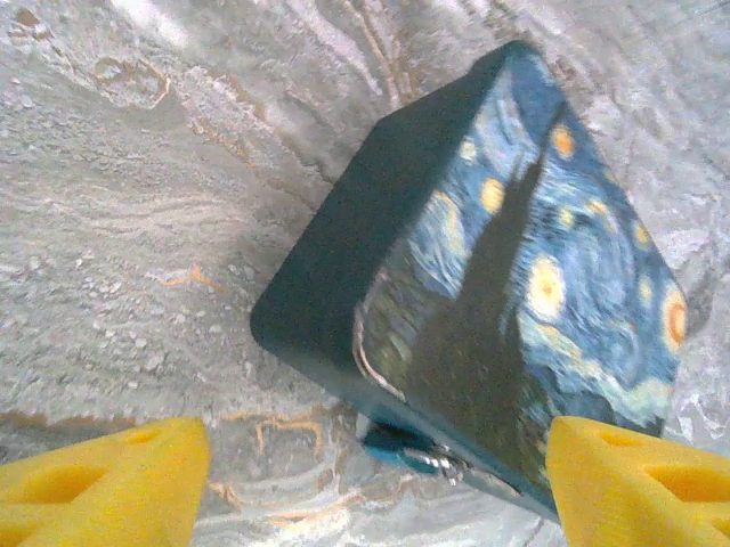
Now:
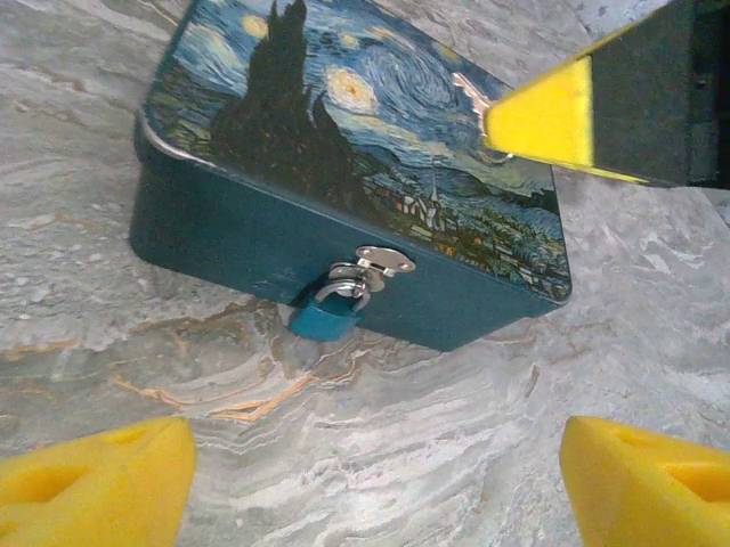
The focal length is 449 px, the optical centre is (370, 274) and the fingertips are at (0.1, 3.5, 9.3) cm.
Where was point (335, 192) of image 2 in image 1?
[494, 428]
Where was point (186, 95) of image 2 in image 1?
[405, 297]
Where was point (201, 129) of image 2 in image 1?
[405, 345]
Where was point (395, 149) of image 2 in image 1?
[557, 371]
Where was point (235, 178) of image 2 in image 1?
[416, 409]
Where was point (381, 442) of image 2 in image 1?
out of view
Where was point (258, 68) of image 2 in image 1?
[476, 261]
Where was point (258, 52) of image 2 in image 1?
[483, 236]
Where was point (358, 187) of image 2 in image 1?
[514, 421]
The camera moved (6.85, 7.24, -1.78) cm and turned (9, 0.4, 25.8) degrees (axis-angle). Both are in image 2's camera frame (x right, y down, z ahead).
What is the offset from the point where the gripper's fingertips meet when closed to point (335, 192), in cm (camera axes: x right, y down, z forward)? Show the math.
In image 1: (494, 428)
Lens distortion: small
Corrected for the turn = (494, 428) rotated by (-9, -0.4, -25.8) degrees = (572, 434)
Parallax in y = 434 - 192 = 242 px
Pixels from centre = 434 - 274 = 160 px
Depth = (focal length * move down - pixels from centre * move ahead) / parallax = (449 * 7.24 - 160 * (-1.78)) / 242 = (3250.76 - (-284.8)) / 242 = 3535.56 / 242 = 14.6 cm
Right of the camera = (x - centre x) * depth / focal length = (335 - 370) * 14.6 / 449 = -1.1 cm
Down from the camera = (y - centre y) * depth / focal length = (192 - 274) * 14.6 / 449 = -2.7 cm
From the fingertips = (right, down, depth) - fingertips = (-1.1, -2.7, 14.6) - (0.1, 3.5, 9.3) = (-1.2, -6.2, 5.3) cm
Between the fingers? no
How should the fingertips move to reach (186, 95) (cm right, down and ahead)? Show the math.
In image 1: (405, 297)
Lens distortion: small
Corrected for the turn = (405, 297) rotated by (-9, -0.4, -25.8) degrees = (425, 349)
Parallax in y = 349 - 95 = 254 px
Pixels from centre = 349 - 274 = 75 px
Depth = (focal length * move down - pixels from centre * move ahead) / parallax = (449 * 7.24 - 75 * (-1.78)) / 254 = (3250.76 - (-133.5)) / 254 = 3384.26 / 254 = 13.3 cm
Right of the camera = (x - centre x) * depth / focal length = (186 - 370) * 13.3 / 449 = -5.5 cm
Down from the camera = (y - centre y) * depth / focal length = (95 - 274) * 13.3 / 449 = -5.3 cm
From the fingertips = (right, down, depth) - fingertips = (-5.5, -5.3, 13.3) - (0.1, 3.5, 9.3) = (-5.6, -8.8, 4.0) cm
Between the fingers? no
